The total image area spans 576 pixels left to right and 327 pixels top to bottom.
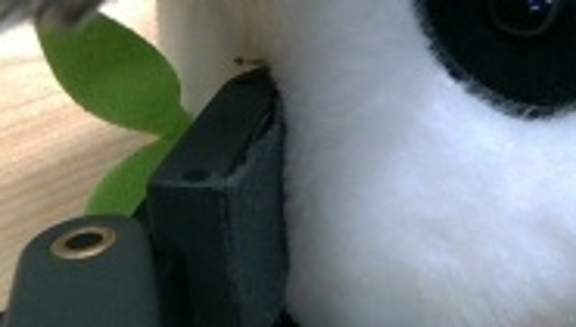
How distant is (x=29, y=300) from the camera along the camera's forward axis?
0.06 m

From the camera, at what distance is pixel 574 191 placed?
0.239 ft

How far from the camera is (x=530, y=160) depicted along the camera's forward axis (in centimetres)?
7.3

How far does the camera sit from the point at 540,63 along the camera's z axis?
0.240ft

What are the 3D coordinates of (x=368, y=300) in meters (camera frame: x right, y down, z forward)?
(0.010, 0.016, 0.082)

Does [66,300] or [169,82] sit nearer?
[66,300]

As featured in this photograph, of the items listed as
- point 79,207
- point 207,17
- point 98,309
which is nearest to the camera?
point 98,309

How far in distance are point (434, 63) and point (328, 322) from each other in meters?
0.03

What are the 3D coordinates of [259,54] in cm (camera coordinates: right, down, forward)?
(-0.4, -1.5, 9.5)

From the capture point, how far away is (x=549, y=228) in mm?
74

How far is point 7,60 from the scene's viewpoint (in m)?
0.19

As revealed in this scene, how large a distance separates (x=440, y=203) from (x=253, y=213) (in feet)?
0.07

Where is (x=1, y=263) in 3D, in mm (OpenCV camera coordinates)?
(-59, 20, 159)

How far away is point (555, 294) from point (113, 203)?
0.290 ft

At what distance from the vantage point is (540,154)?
0.07 m

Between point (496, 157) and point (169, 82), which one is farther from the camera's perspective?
point (169, 82)

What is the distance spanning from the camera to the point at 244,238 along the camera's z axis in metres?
0.07

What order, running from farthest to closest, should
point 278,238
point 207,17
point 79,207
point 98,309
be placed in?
point 79,207, point 207,17, point 278,238, point 98,309

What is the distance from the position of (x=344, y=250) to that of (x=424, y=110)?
0.063ft

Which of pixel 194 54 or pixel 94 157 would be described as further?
pixel 94 157

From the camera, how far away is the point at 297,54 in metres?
0.08
